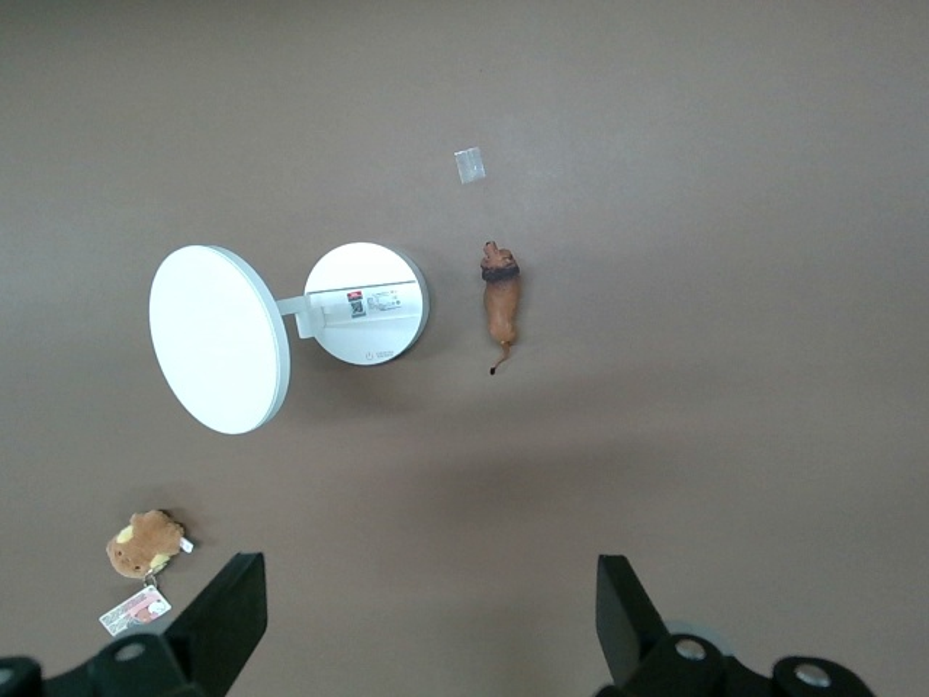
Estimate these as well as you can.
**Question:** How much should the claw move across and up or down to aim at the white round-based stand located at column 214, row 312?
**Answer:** The planar move that aligns the end effector with the white round-based stand located at column 214, row 312 is 0.143 m left and 0.072 m up.

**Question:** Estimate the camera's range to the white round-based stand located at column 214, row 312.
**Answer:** The distance from the camera to the white round-based stand located at column 214, row 312 is 0.336 m.

